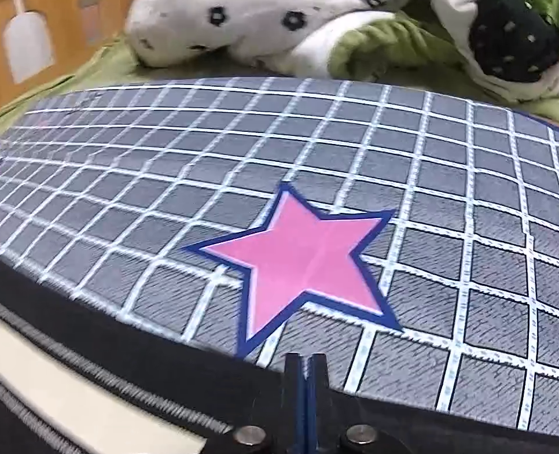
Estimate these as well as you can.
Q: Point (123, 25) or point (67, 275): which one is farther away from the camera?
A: point (123, 25)
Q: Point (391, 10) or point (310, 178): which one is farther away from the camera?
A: point (391, 10)
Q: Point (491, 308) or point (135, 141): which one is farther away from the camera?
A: point (135, 141)
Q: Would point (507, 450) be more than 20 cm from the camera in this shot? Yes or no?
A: no
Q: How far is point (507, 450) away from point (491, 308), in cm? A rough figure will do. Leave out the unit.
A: 8
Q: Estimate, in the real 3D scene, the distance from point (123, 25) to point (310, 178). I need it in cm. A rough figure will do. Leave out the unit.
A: 96
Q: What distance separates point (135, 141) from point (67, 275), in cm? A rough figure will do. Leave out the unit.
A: 17
